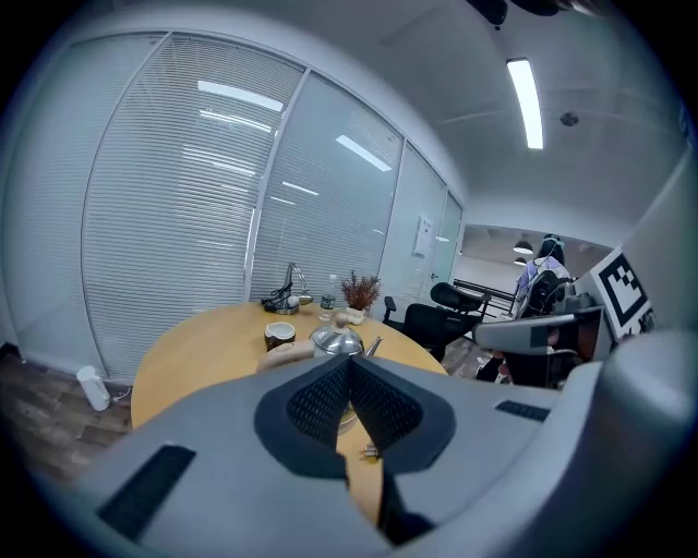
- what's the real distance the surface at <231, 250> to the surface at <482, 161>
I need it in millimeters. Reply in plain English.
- The distance is about 4588 millimeters.
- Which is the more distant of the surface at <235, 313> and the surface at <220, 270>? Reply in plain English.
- The more distant is the surface at <220, 270>.
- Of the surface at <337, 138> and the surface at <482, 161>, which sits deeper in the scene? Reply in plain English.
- The surface at <482, 161>.
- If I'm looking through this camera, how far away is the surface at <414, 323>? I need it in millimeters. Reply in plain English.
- About 981 millimeters.
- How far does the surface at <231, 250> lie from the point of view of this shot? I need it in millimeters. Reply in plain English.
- Its depth is about 791 millimeters.
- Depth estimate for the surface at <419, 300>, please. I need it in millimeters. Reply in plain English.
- 2175 millimeters from the camera.
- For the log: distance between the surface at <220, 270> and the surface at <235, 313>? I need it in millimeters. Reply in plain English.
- ~320 millimeters
